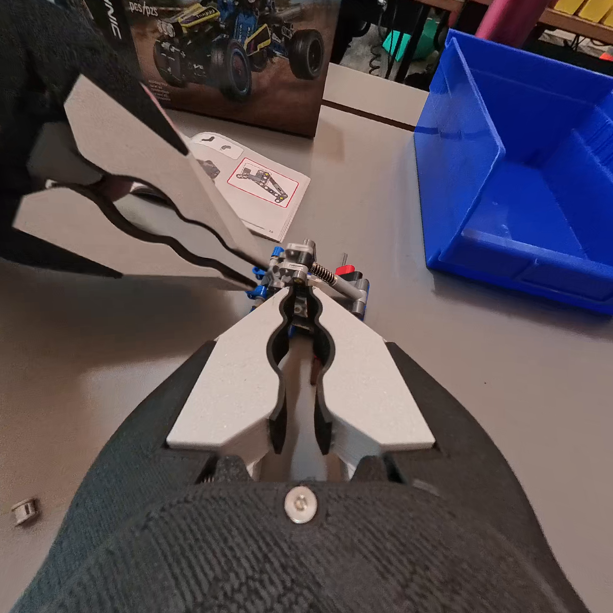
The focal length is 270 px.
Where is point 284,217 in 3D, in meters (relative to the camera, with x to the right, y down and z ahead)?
(-0.021, -0.081, 0.251)

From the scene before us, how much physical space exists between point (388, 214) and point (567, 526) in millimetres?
262

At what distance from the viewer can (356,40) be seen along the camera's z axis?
2391mm

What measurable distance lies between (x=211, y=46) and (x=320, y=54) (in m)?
0.105

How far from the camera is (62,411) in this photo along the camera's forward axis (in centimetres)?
13.7

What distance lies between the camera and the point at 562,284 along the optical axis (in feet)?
0.715

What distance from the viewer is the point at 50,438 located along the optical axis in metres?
0.131

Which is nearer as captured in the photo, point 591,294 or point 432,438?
point 432,438

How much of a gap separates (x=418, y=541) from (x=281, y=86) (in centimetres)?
36.9

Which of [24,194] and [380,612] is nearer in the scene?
[380,612]

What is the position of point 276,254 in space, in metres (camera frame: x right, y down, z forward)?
(-0.019, -0.031, 0.166)

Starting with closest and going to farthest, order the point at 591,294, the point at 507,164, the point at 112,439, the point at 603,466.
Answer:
the point at 112,439 → the point at 603,466 → the point at 591,294 → the point at 507,164

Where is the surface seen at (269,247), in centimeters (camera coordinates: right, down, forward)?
(-3.2, -4.9, 22.9)

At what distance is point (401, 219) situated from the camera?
0.284 m

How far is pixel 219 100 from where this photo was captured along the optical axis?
305 mm

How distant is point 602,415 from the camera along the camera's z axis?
0.200 m

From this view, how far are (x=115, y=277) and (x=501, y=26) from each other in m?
0.516

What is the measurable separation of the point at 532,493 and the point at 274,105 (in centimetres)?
39.9

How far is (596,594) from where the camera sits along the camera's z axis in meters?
0.140

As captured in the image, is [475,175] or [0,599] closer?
[0,599]

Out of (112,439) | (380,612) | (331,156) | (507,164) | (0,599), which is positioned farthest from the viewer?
(507,164)

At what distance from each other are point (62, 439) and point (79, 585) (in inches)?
5.12

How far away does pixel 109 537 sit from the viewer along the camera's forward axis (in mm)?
47
